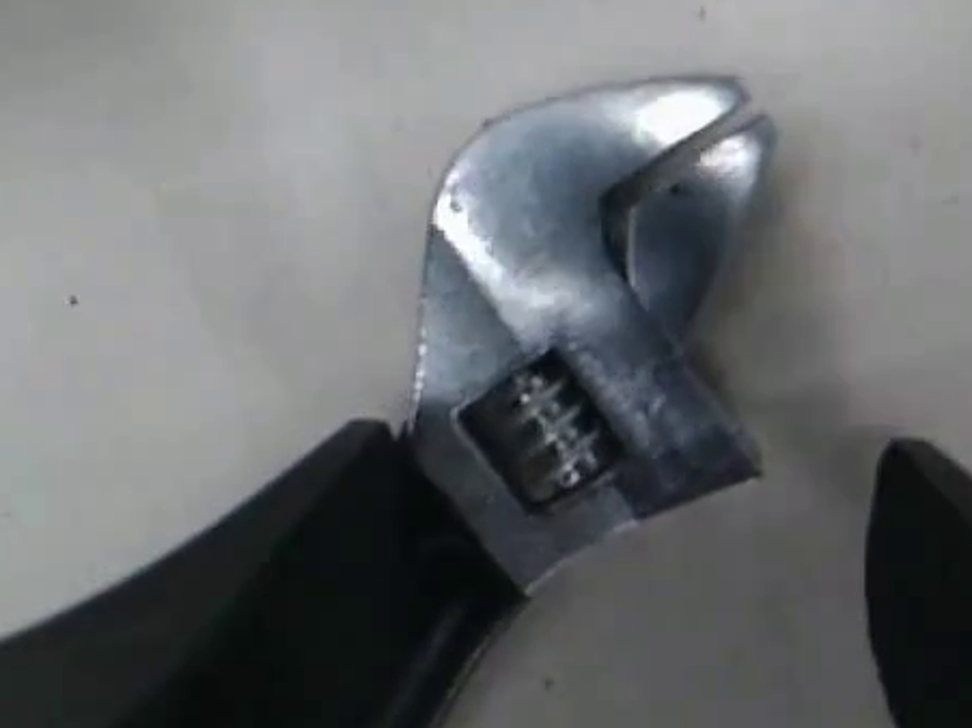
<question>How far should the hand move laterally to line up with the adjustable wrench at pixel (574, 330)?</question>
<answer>left by 0.6 centimetres</answer>
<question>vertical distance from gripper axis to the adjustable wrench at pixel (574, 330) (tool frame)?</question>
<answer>up by 2.5 centimetres</answer>
